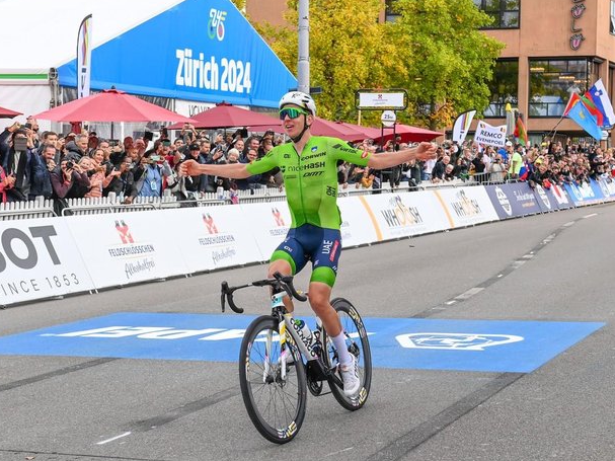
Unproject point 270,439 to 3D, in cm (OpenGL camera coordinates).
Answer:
(-21, -116, -661)

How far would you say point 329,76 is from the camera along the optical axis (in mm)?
52434

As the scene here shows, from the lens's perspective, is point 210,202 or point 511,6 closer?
point 210,202

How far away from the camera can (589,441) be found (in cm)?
671

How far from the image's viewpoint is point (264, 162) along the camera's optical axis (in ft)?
25.5

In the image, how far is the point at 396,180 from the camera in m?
31.2

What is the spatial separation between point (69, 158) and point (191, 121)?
17.0 feet

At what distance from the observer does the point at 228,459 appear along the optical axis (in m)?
6.36

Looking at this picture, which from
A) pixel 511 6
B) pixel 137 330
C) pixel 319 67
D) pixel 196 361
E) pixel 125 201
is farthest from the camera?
pixel 511 6

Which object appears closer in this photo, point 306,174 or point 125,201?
point 306,174

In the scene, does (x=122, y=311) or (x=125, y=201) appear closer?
(x=122, y=311)

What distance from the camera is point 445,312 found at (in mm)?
12961

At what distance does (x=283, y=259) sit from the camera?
7371 millimetres

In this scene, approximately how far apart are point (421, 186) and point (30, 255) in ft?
55.8

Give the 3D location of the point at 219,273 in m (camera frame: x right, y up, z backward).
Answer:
(-1.36, -0.66, -18.21)

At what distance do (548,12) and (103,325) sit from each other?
69.8 metres

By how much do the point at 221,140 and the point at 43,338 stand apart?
15559mm

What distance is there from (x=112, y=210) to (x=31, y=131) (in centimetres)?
218

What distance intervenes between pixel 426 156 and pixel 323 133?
19.5 meters

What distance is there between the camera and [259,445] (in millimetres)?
6726

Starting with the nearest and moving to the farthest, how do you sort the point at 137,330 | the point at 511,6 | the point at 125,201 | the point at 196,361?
the point at 196,361
the point at 137,330
the point at 125,201
the point at 511,6

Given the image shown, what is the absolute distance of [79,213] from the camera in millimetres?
16706

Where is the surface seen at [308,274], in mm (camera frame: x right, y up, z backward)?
(15, -678, -18432)
